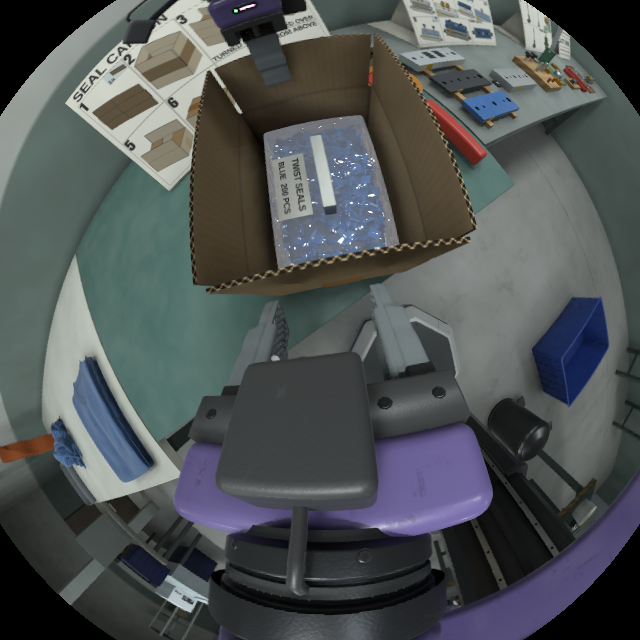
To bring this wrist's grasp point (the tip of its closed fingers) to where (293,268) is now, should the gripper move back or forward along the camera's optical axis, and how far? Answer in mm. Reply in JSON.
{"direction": "back", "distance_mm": 36}

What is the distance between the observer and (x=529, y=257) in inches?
36.87

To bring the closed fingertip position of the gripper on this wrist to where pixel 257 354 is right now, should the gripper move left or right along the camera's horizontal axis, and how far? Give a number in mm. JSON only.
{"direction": "left", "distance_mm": 36}

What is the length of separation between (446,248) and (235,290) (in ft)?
0.465

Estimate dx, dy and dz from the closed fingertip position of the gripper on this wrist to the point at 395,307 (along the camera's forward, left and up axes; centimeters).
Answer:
(-3.9, -3.6, -0.1)

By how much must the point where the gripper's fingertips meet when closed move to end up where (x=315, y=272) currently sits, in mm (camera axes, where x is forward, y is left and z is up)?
(-13, 8, 23)

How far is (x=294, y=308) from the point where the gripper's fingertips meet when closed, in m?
0.160

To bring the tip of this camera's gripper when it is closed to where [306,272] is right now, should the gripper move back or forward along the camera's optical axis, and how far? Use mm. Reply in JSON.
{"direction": "back", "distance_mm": 21}

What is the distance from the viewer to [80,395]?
0.388m

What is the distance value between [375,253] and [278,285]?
87mm

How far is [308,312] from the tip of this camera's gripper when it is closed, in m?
0.155

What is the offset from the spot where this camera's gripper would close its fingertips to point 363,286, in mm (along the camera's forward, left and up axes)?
(141, -53, 37)

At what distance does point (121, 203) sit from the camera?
339 mm

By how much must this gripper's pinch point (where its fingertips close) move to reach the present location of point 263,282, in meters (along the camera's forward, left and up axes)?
(-0.017, 0.041, 0.016)

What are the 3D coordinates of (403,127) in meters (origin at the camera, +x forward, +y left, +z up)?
(0.148, -0.077, 0.178)

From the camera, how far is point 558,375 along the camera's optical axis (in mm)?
769

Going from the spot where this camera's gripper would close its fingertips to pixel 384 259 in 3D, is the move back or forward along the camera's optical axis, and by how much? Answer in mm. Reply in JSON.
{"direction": "back", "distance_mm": 19}

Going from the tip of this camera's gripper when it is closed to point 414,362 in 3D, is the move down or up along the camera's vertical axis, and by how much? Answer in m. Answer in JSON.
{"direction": "down", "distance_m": 0.025}

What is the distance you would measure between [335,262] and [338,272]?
4.9 cm

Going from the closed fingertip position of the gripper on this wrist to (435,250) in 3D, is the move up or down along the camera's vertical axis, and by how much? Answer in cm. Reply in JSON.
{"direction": "up", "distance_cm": 3.7}
